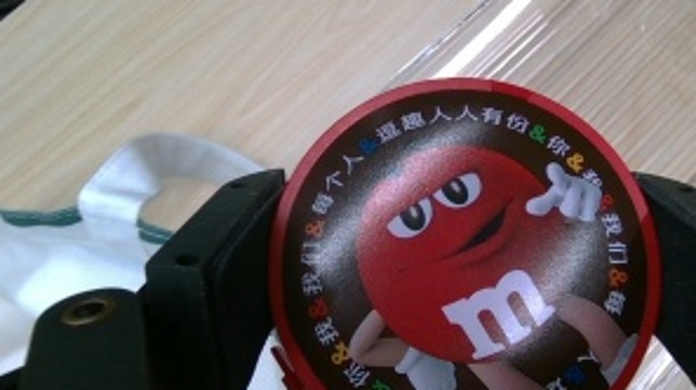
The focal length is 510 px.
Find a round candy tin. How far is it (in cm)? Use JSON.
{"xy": [466, 250], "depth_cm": 7.9}
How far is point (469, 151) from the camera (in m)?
0.082
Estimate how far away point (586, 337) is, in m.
0.078
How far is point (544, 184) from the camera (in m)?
0.082
